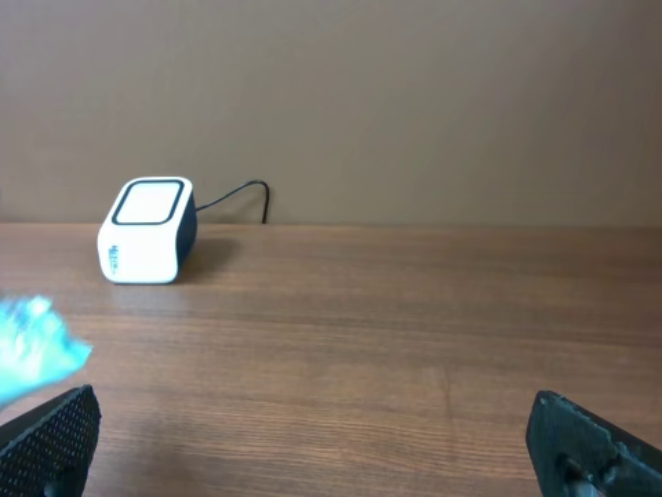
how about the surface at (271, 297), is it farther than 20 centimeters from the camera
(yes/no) yes
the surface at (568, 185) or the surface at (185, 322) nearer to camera the surface at (185, 322)
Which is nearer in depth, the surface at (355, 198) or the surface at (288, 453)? the surface at (288, 453)
